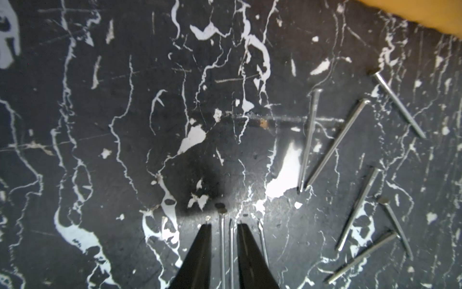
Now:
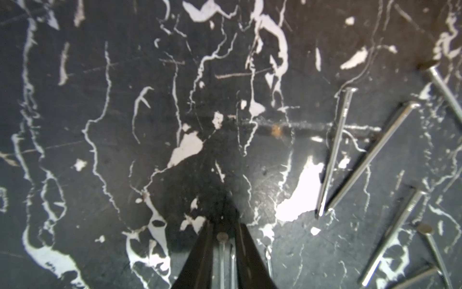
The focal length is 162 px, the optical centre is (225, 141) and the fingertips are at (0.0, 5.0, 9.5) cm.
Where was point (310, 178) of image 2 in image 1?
[292, 160]
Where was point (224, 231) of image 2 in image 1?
[224, 207]
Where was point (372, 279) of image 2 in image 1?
[346, 245]
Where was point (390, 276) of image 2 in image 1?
[361, 242]
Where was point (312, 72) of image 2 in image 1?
[289, 77]
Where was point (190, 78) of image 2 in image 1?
[196, 82]
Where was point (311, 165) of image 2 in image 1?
[292, 150]
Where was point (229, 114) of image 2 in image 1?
[227, 110]
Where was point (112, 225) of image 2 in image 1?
[131, 204]
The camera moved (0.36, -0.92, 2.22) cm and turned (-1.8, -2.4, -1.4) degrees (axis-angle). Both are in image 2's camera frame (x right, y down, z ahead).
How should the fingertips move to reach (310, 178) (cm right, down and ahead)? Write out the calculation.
Match in image 1: (292, 160)
Lens distortion: small
Corrected for the turn = (292, 160) rotated by (1.8, 2.4, 1.4) degrees = (299, 157)
Shift in y = 157 - 178 = -21 px
Pixels from centre = 157 - 141 = 16 px
Depth = (focal length * move down - pixels from centre * move ahead) / shift = (162 * (-0.92) - 16 * 2.22) / (-21) = (-149.04 - 35.52) / (-21) = -184.56 / (-21) = 8.8 cm
Right of the camera = (x - centre x) * depth / focal length = (310 - 225) * 8.8 / 162 = 4.6 cm
Down from the camera = (y - centre y) * depth / focal length = (178 - 141) * 8.8 / 162 = 2.0 cm
Offset = (right, down, depth) - fingertips = (4.6, 2.0, 8.8) - (0.0, 5.0, 9.5) = (4.6, -3.0, -0.7) cm
Between the fingers? no
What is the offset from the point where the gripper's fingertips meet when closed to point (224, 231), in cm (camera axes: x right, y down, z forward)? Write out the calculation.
Match in image 1: (224, 207)
Lens distortion: small
Corrected for the turn = (224, 207) rotated by (1.8, 2.4, 1.4) degrees = (229, 201)
Shift in y = 201 - 231 = -30 px
Pixels from centre = 201 - 141 = 60 px
Depth = (focal length * move down - pixels from centre * move ahead) / shift = (162 * (-0.92) - 60 * 2.22) / (-30) = (-149.04 - 133.2) / (-30) = -282.24 / (-30) = 9.4 cm
Right of the camera ~ -0.1 cm
Down from the camera ~ 4.9 cm
Offset = (right, down, depth) - fingertips = (-0.1, 4.9, 9.4) - (0.0, 5.0, 9.5) = (-0.1, -0.1, -0.1) cm
Between the fingers? yes
